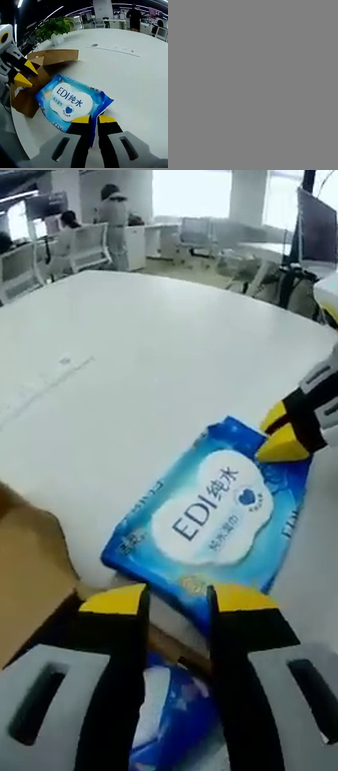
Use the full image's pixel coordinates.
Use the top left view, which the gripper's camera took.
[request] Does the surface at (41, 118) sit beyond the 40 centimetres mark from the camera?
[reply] No
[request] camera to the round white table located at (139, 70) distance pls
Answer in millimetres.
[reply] Estimated at 191 millimetres.
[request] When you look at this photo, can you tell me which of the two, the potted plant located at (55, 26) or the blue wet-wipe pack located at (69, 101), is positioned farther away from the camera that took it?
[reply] The potted plant, I'd say.
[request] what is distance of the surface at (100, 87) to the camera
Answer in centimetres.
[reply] 19.4 centimetres from the camera.
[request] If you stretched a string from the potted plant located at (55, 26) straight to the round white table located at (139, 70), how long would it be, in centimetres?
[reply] About 68.7 centimetres, straight-line.
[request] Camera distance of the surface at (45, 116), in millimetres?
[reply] 149 millimetres or so.
